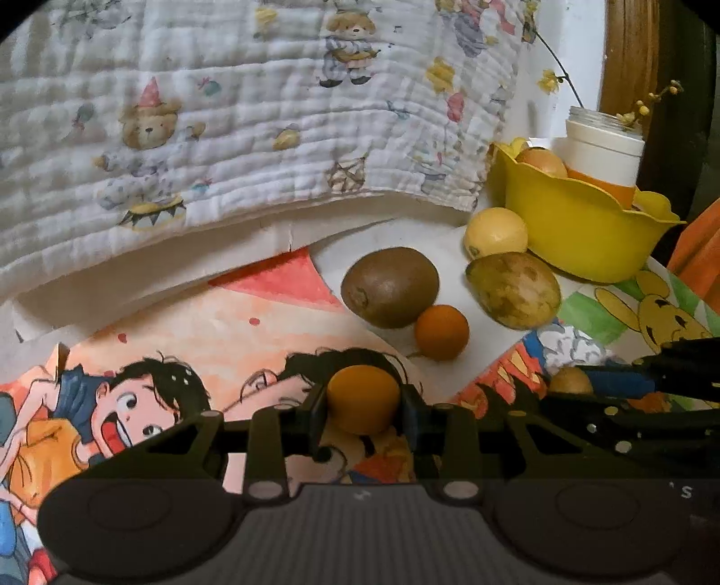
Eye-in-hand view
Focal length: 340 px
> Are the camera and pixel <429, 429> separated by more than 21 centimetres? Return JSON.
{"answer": false}
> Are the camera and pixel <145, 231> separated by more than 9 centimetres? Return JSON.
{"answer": true}
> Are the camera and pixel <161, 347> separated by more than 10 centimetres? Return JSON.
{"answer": true}
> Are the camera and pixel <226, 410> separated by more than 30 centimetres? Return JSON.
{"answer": false}
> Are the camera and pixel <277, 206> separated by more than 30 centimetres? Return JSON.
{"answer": false}
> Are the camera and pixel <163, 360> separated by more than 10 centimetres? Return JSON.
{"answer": true}
